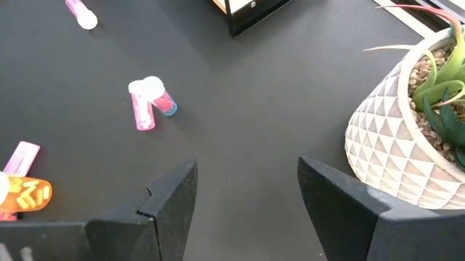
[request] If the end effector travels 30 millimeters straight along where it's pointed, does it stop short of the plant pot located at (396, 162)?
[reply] Yes.
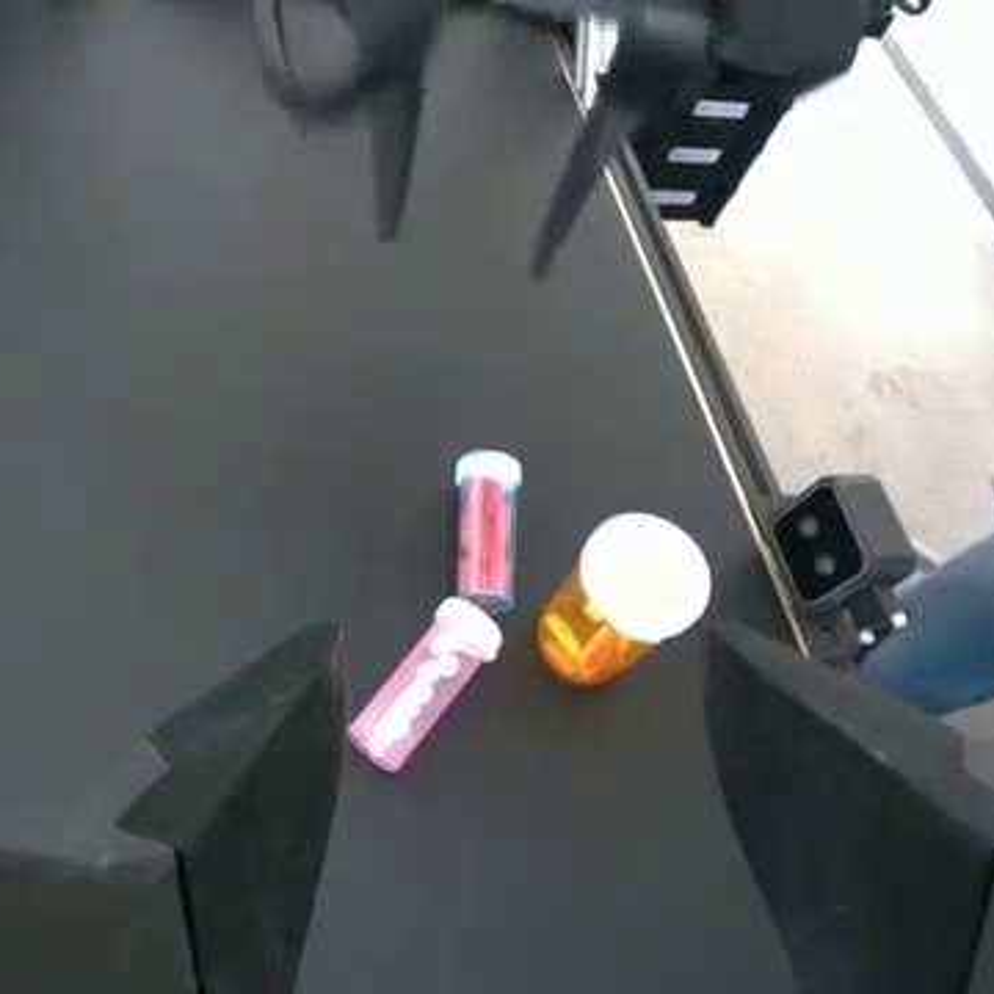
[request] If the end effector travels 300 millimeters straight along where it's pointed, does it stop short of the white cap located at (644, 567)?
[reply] No.
